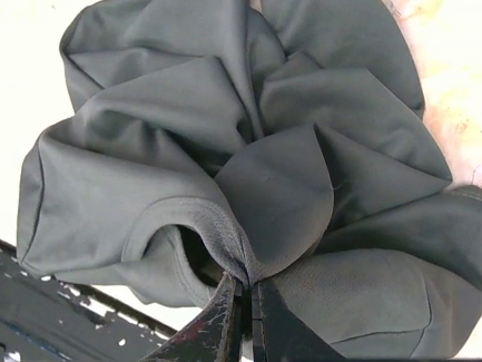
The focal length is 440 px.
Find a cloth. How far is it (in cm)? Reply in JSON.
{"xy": [274, 189], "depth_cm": 20.0}
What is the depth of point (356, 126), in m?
0.259
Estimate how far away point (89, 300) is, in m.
0.370
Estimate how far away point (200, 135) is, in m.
0.252
